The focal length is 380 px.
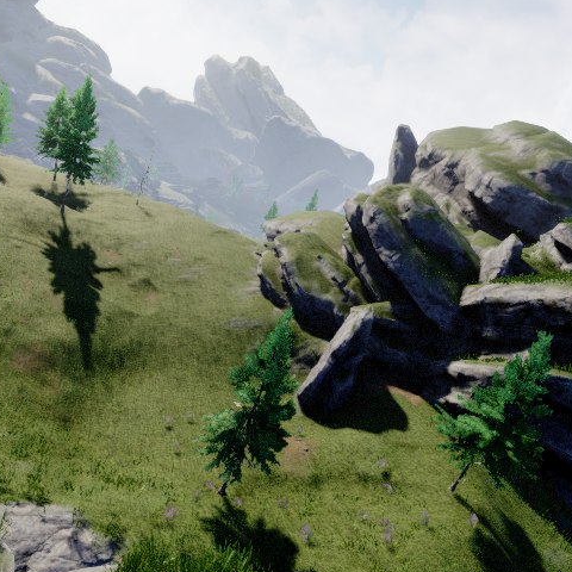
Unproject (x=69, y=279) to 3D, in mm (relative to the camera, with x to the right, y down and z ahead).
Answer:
(-19265, -664, 33389)

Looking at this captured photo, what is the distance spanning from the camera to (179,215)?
6052cm

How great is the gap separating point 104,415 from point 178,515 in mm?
10433

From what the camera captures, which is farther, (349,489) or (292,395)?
(292,395)

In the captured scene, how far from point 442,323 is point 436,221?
986 centimetres

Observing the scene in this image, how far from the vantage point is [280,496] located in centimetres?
2208

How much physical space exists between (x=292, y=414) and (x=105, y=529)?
860 centimetres

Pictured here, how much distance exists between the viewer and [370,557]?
1900 cm

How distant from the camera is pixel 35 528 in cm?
1350

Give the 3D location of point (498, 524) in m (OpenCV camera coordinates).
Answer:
(11.34, 12.68, 21.67)

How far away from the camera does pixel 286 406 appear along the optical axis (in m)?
18.8

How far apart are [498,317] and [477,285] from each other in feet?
15.5

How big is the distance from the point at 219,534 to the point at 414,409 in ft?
58.9

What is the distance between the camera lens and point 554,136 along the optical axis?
56.4 m

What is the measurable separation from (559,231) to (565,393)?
1669cm

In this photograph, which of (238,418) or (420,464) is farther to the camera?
(420,464)

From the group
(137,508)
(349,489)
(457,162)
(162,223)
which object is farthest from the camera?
(457,162)

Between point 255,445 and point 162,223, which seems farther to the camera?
point 162,223

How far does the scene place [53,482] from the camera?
17050 mm

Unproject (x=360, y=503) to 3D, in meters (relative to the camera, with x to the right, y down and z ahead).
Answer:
(4.17, 12.19, 22.57)

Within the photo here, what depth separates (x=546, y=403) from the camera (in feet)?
80.9

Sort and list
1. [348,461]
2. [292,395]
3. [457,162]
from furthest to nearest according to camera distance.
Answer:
[457,162] → [292,395] → [348,461]

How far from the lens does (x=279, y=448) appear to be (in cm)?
1772
